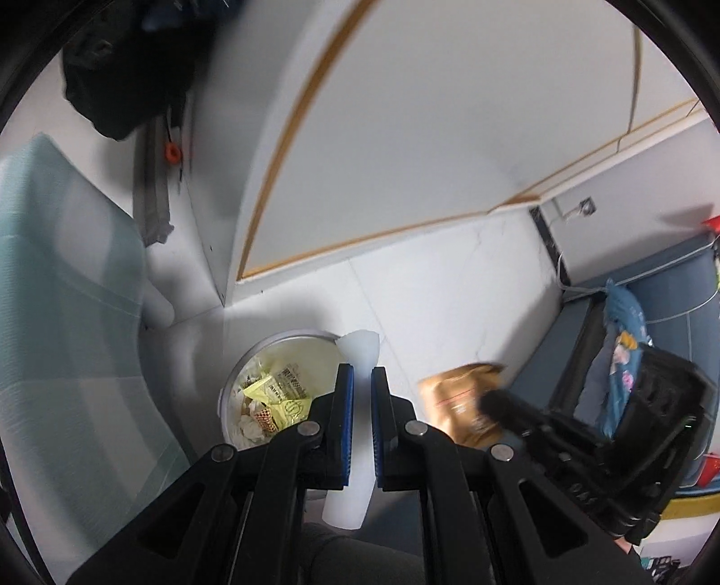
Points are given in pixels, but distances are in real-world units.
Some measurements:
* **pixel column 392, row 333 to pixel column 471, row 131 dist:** 467 millimeters
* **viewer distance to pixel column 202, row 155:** 286 millimeters
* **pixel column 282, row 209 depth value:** 270 millimeters
